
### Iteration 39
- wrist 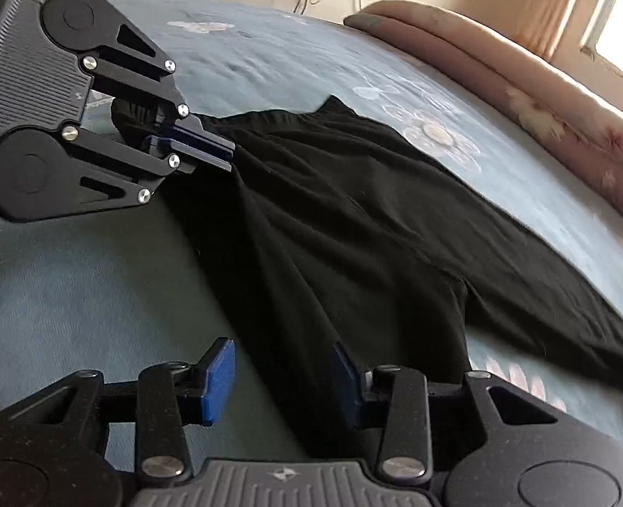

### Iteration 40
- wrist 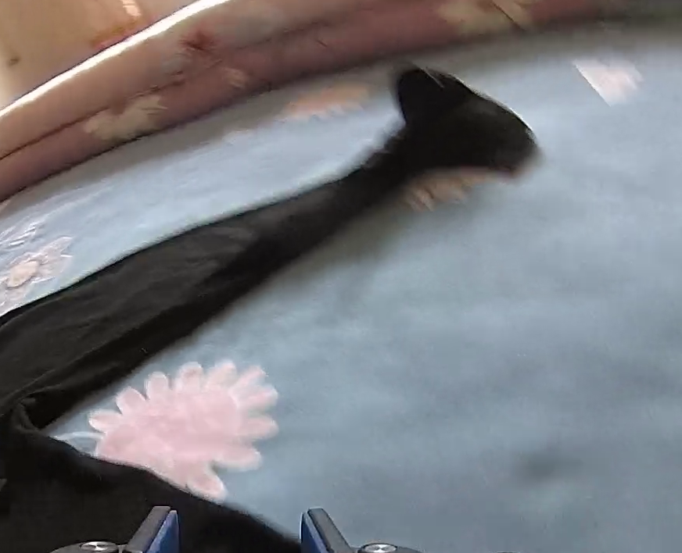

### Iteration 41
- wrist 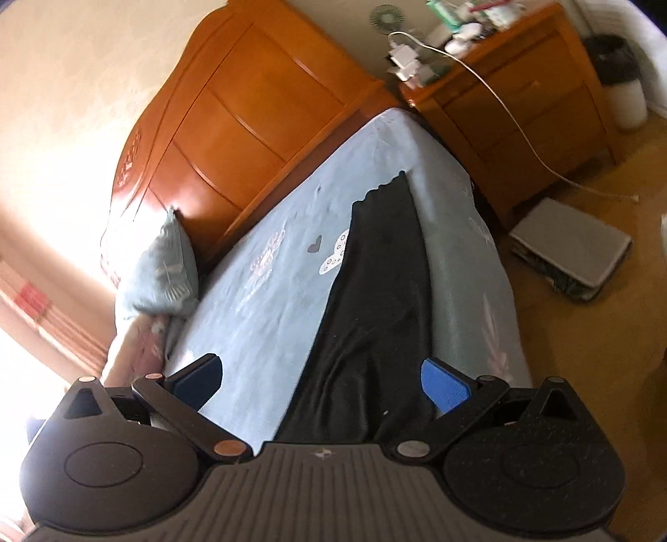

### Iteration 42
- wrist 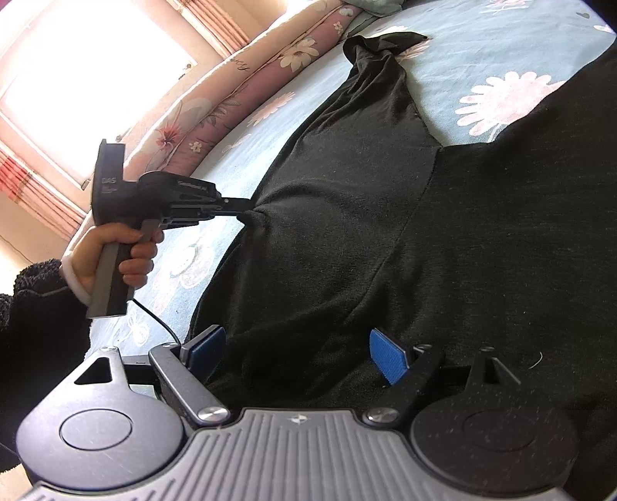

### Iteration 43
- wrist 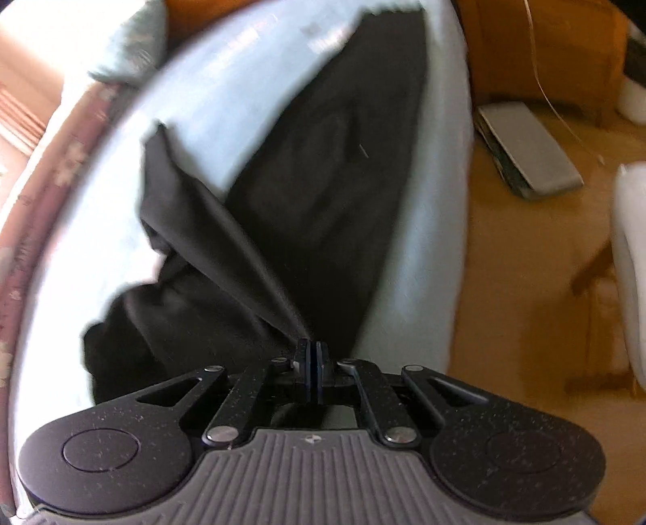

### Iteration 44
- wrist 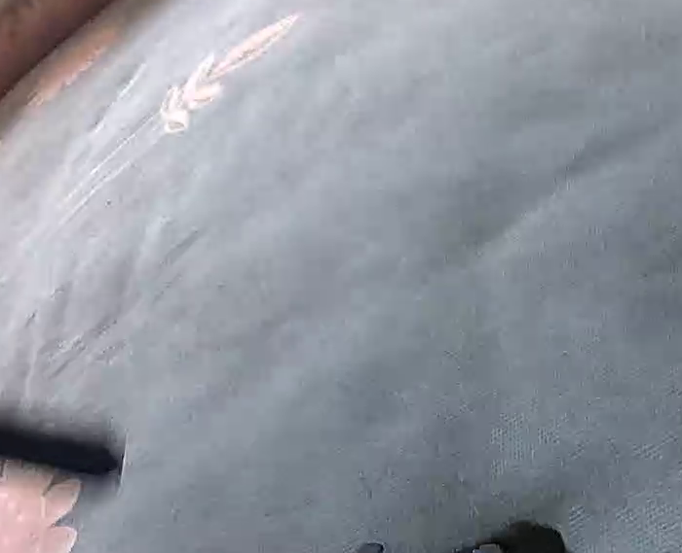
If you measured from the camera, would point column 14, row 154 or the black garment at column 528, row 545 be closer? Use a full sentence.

Between point column 14, row 154 and the black garment at column 528, row 545, the one closer to the camera is the black garment at column 528, row 545.

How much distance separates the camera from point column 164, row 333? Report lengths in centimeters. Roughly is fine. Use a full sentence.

Point column 164, row 333 sits 27 cm from the camera.

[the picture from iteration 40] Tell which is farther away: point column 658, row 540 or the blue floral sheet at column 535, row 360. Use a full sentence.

Comparing the blue floral sheet at column 535, row 360 and point column 658, row 540, the more distant object is the blue floral sheet at column 535, row 360.

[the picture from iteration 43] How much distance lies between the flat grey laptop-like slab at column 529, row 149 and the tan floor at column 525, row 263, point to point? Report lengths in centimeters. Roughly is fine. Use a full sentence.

Going straight from the flat grey laptop-like slab at column 529, row 149 to the tan floor at column 525, row 263 covers 29 cm.

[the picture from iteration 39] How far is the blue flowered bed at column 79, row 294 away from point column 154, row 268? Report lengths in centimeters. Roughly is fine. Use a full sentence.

The actual distance between the blue flowered bed at column 79, row 294 and point column 154, row 268 is close to 5 cm.

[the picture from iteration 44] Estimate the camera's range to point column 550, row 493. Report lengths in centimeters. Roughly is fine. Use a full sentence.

The picture puts point column 550, row 493 at a depth of 15 cm.

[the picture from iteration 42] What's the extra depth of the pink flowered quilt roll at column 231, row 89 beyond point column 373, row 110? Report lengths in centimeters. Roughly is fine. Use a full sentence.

The pink flowered quilt roll at column 231, row 89 is farther from the camera than point column 373, row 110 by 37 cm.

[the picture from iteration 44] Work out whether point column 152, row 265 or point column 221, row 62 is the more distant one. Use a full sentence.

Seen from the camera, of point column 152, row 265 and point column 221, row 62 the further one is point column 221, row 62.

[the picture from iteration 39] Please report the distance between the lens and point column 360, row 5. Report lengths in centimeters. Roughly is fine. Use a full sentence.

Looking through the camera, point column 360, row 5 is about 170 cm away.

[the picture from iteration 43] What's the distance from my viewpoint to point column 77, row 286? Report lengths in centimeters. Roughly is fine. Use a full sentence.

Point column 77, row 286 sits 40 cm from the camera.

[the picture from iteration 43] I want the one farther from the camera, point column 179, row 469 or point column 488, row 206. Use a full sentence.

Ranking point column 179, row 469 and point column 488, row 206 by depth, the farther comes out as point column 488, row 206.

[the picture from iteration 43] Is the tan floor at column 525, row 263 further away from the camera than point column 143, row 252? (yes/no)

yes

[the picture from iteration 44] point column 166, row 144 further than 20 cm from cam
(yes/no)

yes

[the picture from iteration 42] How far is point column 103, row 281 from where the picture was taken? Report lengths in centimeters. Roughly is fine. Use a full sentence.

The range from the camera to point column 103, row 281 is 22 cm.

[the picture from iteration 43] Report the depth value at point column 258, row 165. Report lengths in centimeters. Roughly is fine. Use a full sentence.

The camera sees point column 258, row 165 at a depth of 28 cm.

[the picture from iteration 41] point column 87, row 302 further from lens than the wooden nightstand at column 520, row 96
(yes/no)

yes

